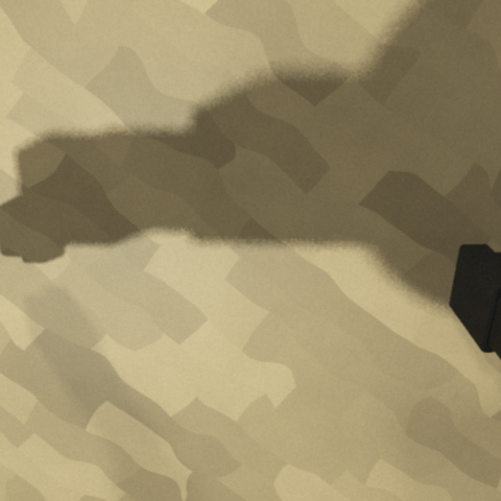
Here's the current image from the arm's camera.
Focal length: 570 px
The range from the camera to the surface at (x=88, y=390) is 17.1 cm.
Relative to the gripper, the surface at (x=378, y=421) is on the right.
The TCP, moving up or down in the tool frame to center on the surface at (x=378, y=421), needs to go 5.2 cm down.
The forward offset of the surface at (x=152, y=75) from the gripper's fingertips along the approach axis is 2.5 cm.
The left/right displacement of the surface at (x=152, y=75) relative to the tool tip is 1.7 cm to the left.
